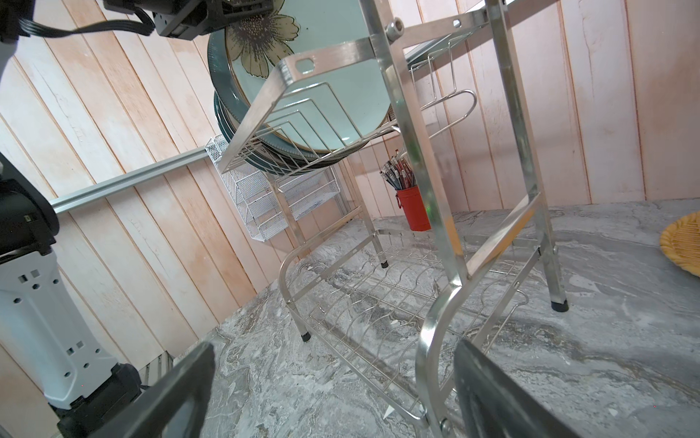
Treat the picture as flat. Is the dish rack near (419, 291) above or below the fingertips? The dish rack near (419, 291) appears above the fingertips in the picture.
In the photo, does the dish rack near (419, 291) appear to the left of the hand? No
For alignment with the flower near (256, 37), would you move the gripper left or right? Left, that's it.
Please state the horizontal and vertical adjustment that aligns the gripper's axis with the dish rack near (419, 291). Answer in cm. You'd move 16.1 cm right and 22.9 cm down.
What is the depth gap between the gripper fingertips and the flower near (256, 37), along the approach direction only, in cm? Around 25.8 cm to go.
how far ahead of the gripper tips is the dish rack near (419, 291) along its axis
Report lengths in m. 0.275 m forward.
